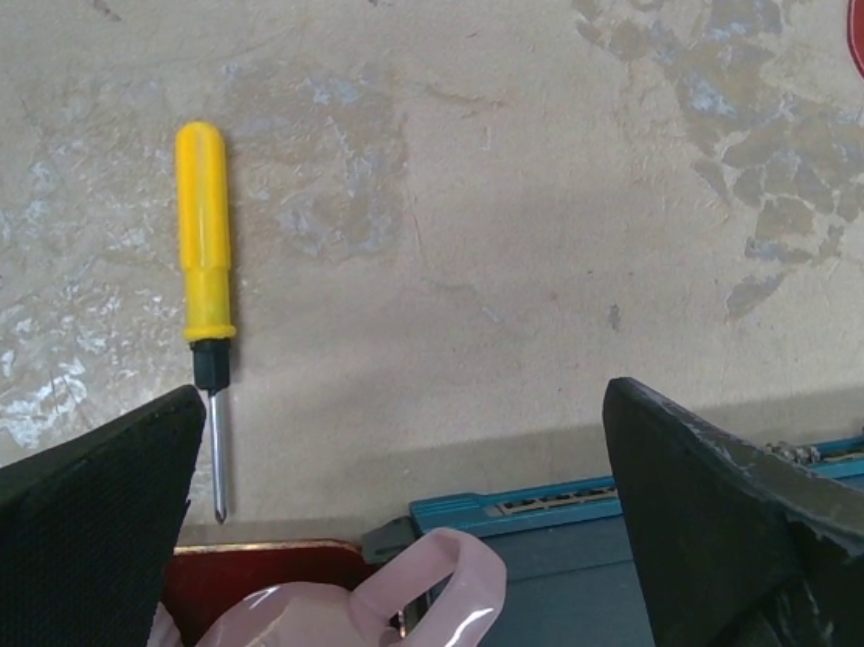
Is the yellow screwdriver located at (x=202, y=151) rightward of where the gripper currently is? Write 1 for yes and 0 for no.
0

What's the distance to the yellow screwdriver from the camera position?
24.6 centimeters

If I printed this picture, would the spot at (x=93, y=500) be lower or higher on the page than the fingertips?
lower

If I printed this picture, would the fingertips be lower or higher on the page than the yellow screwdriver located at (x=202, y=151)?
lower

